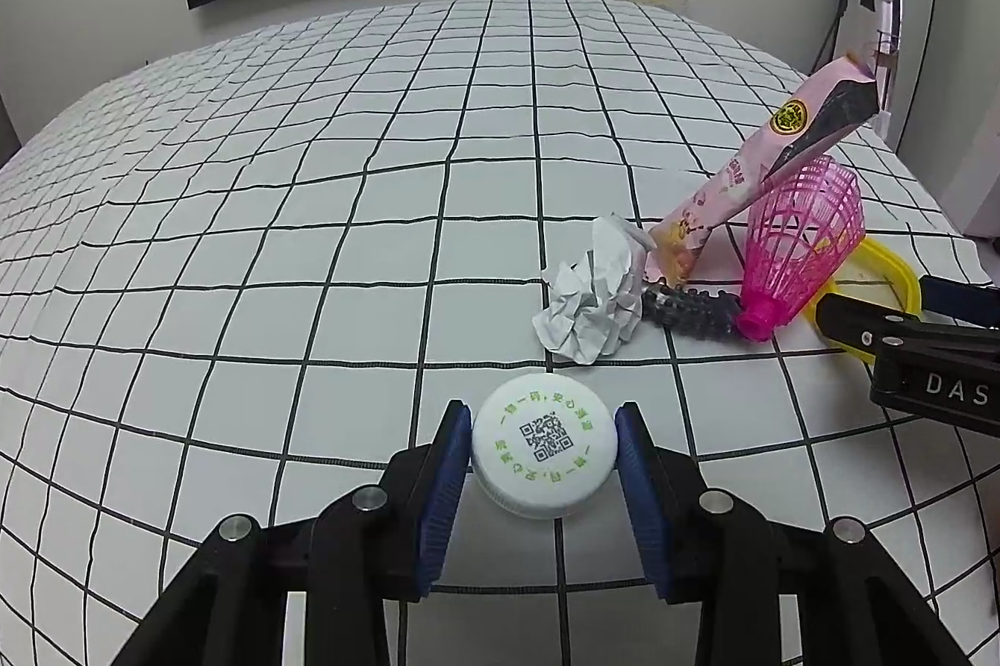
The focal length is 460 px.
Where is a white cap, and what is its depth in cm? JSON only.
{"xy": [544, 437], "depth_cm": 11.3}
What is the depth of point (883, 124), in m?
1.201
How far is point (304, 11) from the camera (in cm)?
104.0
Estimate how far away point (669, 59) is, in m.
0.362
